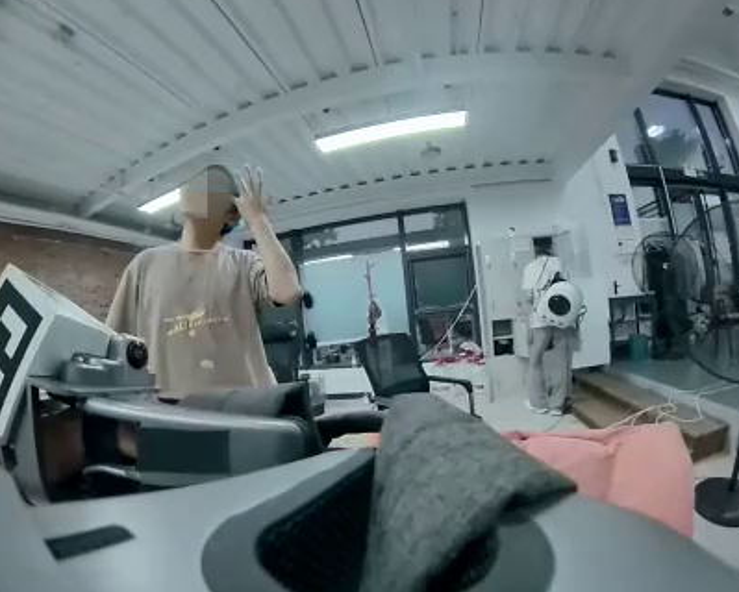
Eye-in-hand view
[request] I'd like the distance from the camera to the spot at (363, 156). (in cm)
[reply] ~309.4 centimetres
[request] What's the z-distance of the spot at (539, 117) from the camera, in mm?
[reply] ~2293 millimetres
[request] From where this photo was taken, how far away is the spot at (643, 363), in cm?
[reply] ~224.5 centimetres
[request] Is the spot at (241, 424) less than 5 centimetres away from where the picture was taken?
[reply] No
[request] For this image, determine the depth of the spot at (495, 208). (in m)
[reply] ~3.460 metres
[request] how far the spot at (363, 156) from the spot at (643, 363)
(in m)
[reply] ~3.973 metres
